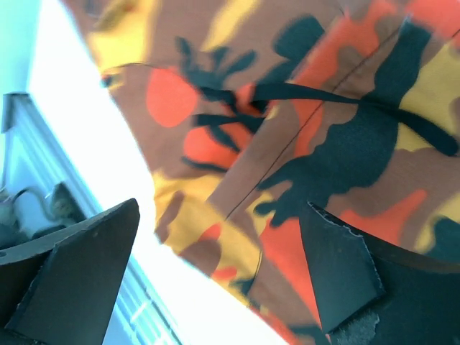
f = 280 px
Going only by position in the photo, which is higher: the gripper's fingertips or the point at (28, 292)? the gripper's fingertips
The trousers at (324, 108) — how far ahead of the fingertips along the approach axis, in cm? 6.8 cm
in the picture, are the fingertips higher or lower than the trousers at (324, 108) lower
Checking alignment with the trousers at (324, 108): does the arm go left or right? right
